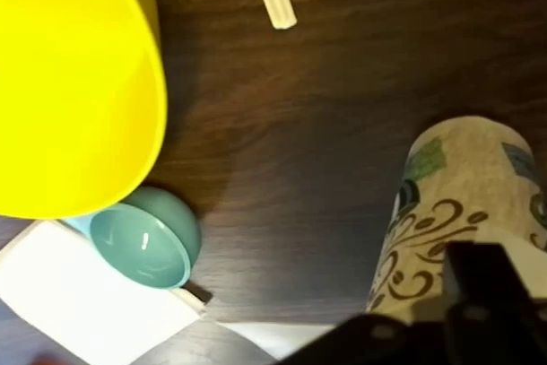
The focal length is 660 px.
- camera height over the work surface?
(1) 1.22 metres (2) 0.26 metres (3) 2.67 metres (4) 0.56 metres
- (2)
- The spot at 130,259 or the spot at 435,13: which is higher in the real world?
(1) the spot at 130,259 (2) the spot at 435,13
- (1)
